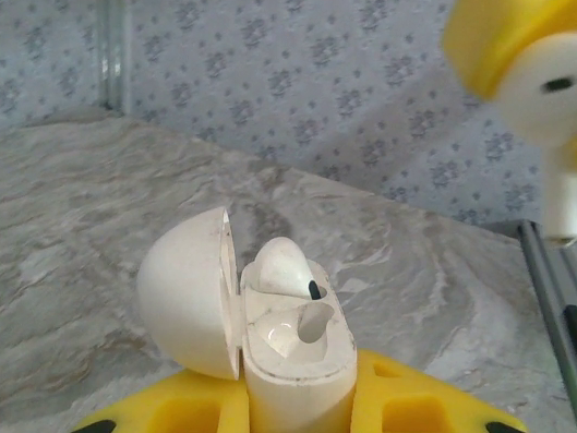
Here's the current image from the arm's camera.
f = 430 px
Question: Distance of the open charging case at pixel column 292, row 375 from camera < 100 mm? Reply YES or NO.
Answer: YES

Question: Tell me how far into the scene the point at column 205, row 81 sits, measured from the camera. In millimetres, please. Number only.
Answer: 727

Question: For the log: distance between the point at column 480, row 273 and the open charging case at pixel column 292, row 375? In millimetres, please. Number only.
Answer: 493

Question: Give an estimate of the distance between the point at column 205, row 81 and the point at column 448, row 68. In millimetres, please. Number only.
Answer: 389

